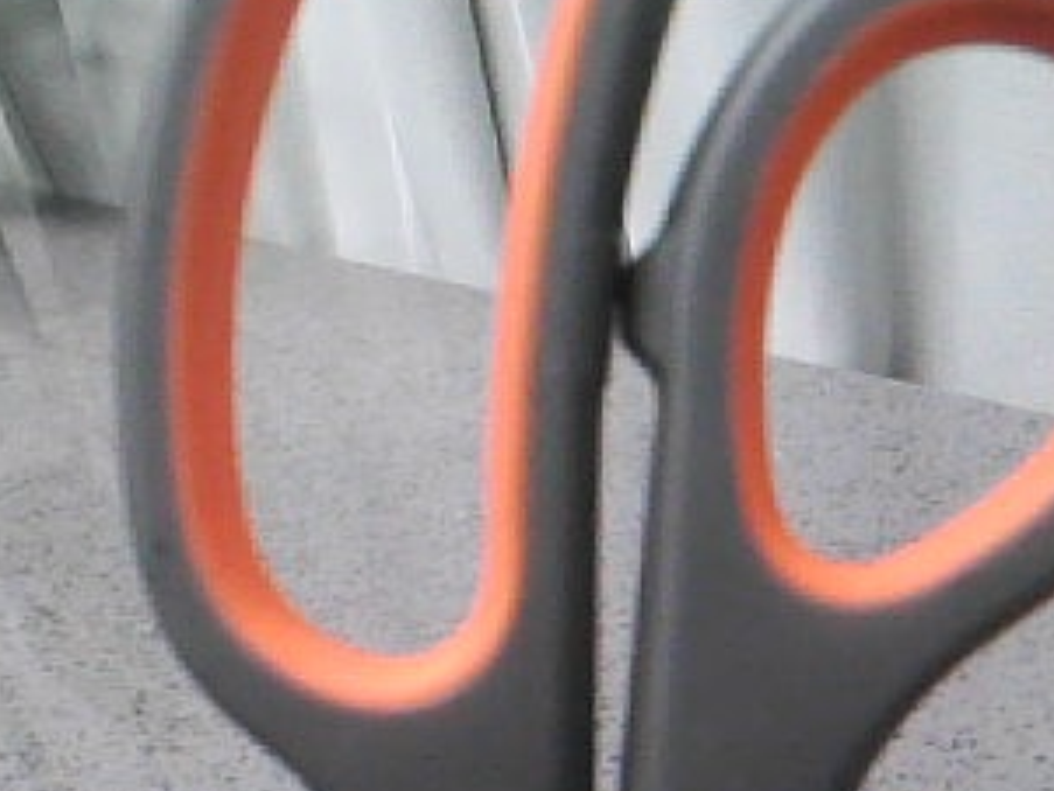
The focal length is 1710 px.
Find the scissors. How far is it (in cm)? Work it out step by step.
Pixel: (782, 663)
Endpoints: (120, 351), (974, 646)
Size in pixels = sqrt((974 - 120)**2 + (646 - 351)**2) = 904 px
Actual size ~ 6.2 cm
Depth = focal length * actual size / size in pixels = 1710 * 6.2 / 904 = 11.7 cm
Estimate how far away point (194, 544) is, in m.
0.120
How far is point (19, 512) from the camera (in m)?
0.551
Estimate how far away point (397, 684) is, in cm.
11.3
